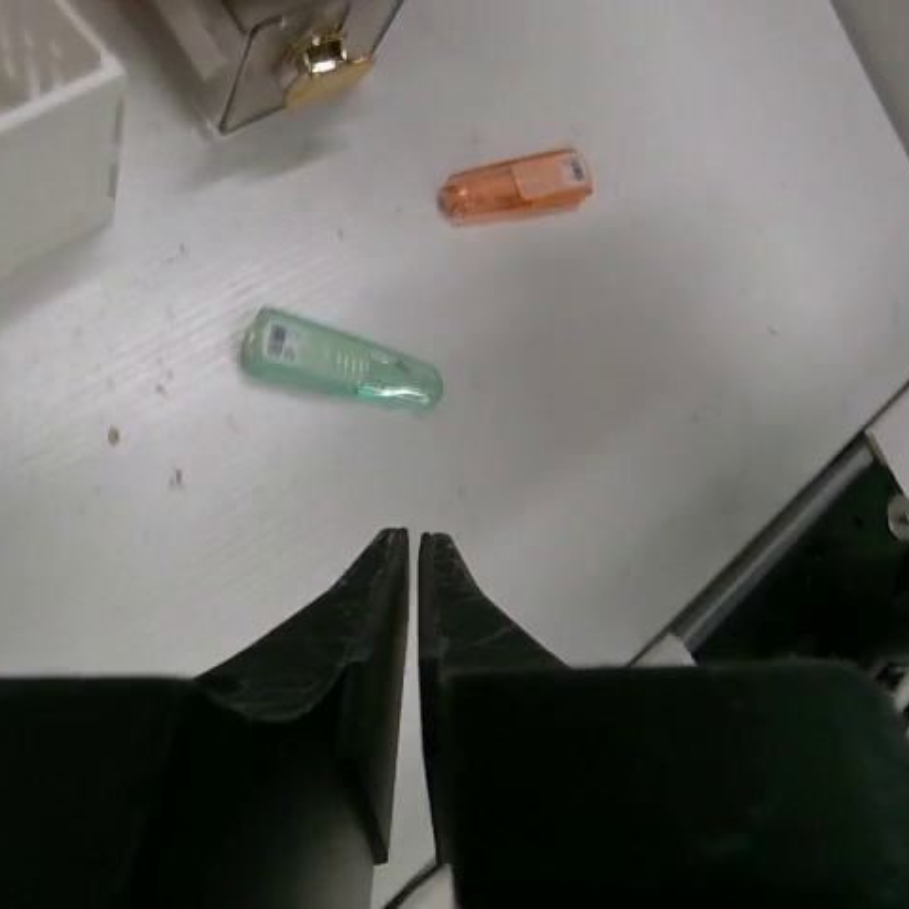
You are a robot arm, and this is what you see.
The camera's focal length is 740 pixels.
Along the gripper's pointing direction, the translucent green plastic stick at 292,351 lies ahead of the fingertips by 13.6 centimeters.
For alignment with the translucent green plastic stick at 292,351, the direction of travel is left.
